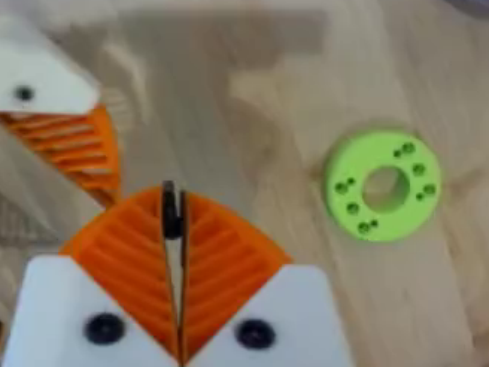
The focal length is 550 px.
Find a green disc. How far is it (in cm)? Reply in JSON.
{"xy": [382, 218], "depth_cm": 42.4}
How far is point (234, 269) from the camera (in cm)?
16.4
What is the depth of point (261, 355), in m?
0.134
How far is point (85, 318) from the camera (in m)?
0.143
